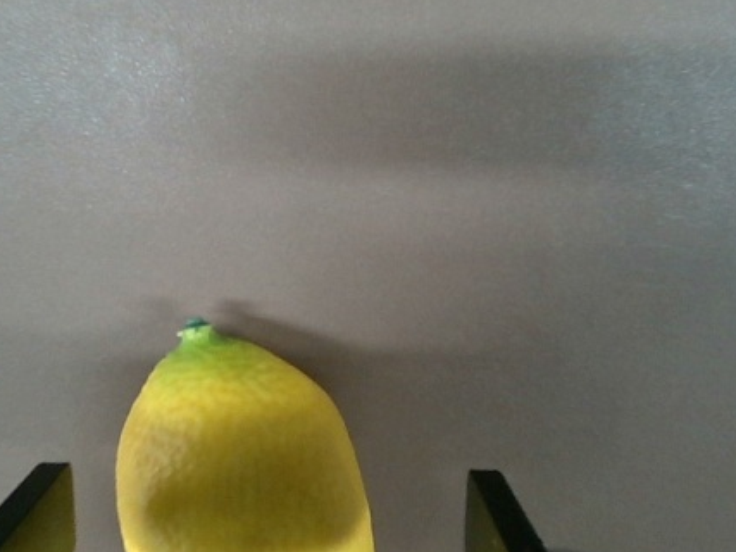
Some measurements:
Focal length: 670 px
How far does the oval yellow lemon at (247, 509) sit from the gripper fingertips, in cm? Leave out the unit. 2
